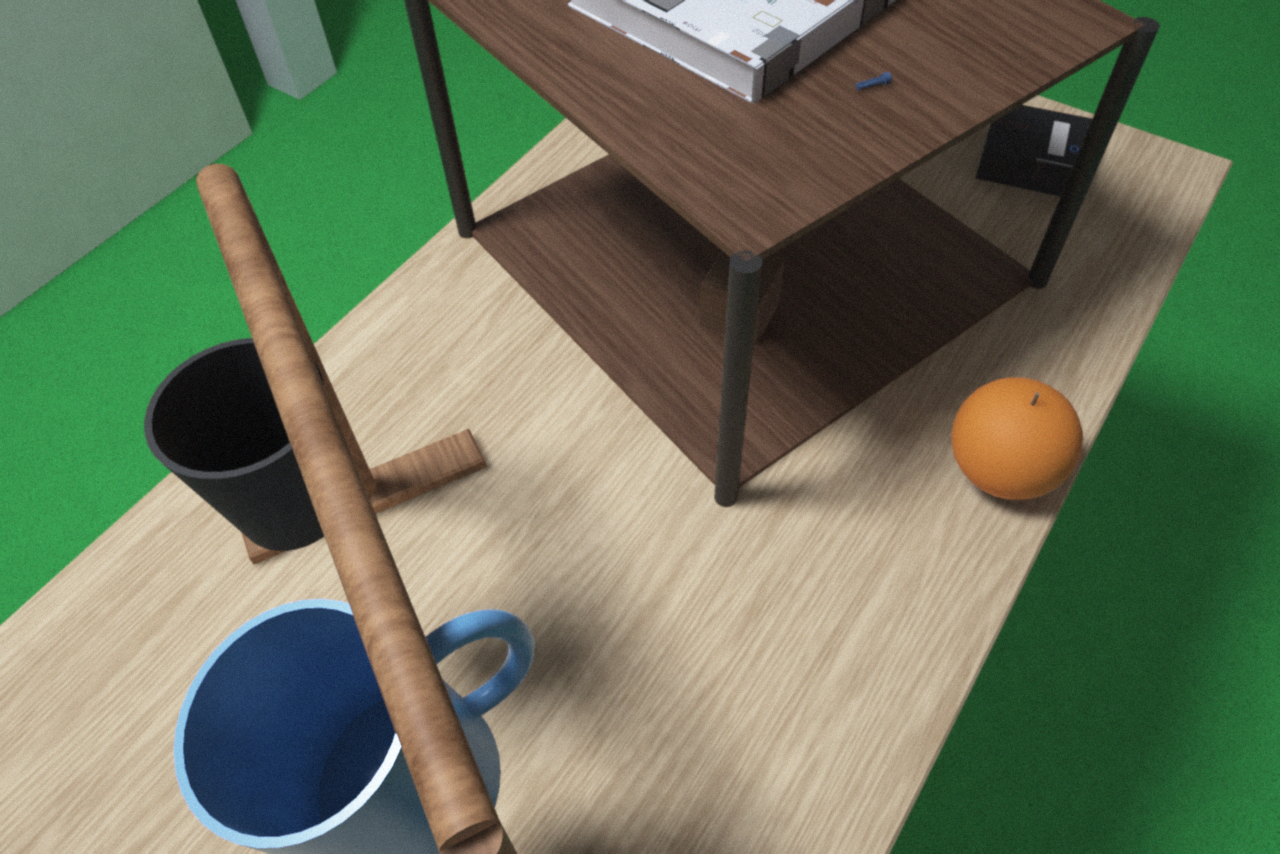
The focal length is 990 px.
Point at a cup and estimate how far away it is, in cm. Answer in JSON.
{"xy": [230, 433], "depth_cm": 44.0}
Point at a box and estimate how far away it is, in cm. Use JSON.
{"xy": [1032, 149], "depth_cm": 80.6}
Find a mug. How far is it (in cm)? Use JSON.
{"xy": [322, 733], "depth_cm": 40.3}
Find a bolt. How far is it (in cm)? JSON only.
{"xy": [875, 81], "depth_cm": 55.3}
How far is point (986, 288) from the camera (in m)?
0.750
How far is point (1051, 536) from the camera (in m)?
1.343
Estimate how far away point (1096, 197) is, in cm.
81.4
